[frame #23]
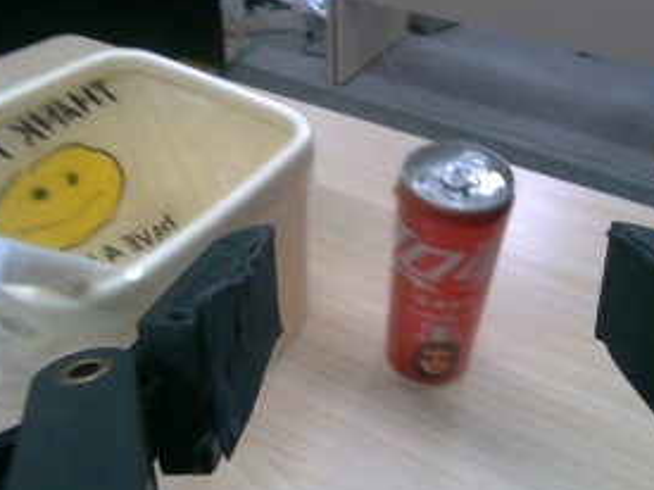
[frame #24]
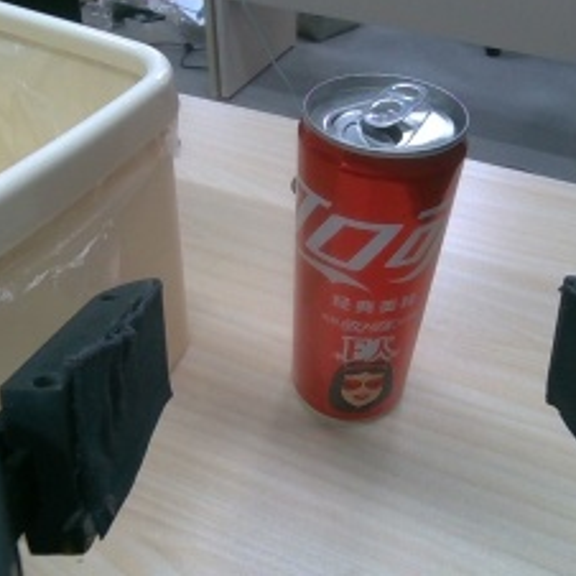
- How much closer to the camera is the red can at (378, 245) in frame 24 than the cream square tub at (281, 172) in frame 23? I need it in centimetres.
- 6 centimeters
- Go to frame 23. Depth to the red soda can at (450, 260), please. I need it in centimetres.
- 25 centimeters
